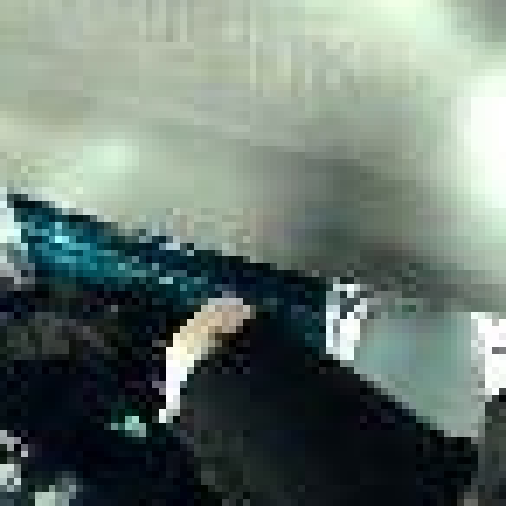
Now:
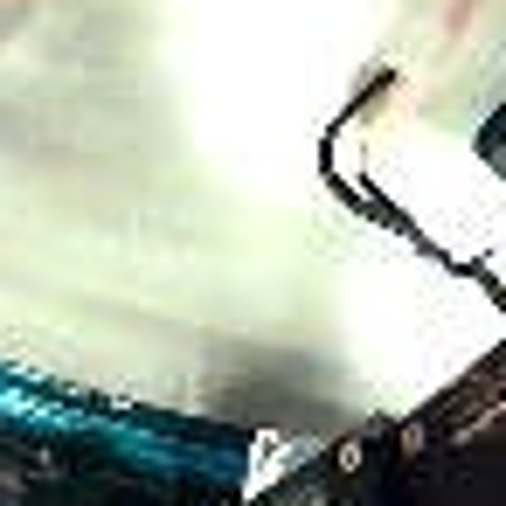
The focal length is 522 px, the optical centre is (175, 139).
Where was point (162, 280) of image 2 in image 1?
[161, 74]
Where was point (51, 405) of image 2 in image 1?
[118, 257]
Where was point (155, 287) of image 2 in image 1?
[156, 85]
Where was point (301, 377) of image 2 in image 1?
[352, 200]
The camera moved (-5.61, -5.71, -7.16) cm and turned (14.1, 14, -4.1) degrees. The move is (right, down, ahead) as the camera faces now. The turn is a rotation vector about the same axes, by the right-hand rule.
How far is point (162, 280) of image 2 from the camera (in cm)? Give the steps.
In image 1: (161, 74)
Lens distortion: small
Corrected for the turn = (161, 74) rotated by (-14.1, -14, 4.1) degrees = (30, 198)
Disparity in x = 30 - 162 = -132 px
Pixels from centre = 30 - 175 = -145 px
Depth = (focal length * move right - pixels from centre * move ahead) / disparity = (522 * (-5.61) - (-145) * (-7.16)) / (-132) = (-2928.42 - 1038.2) / (-132) = -3966.62 / (-132) = 30.1 cm
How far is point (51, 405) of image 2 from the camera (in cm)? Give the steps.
In image 1: (118, 257)
Lens distortion: too large to triangulate
Depth ~ 48.3 cm
